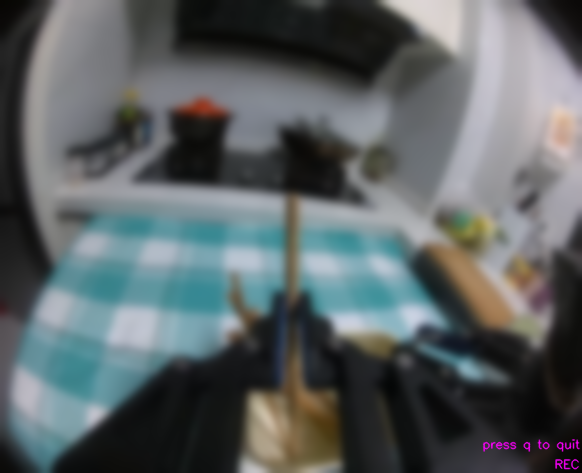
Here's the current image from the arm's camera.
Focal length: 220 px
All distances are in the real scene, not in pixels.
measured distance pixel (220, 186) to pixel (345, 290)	39.6 cm
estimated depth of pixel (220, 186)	55.4 cm
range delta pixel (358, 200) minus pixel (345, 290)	27.8 cm
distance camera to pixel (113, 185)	45.1 cm
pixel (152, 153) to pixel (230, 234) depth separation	20.4 cm
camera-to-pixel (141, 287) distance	31.1 cm
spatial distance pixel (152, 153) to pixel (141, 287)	62.2 cm
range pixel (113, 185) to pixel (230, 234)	36.6 cm
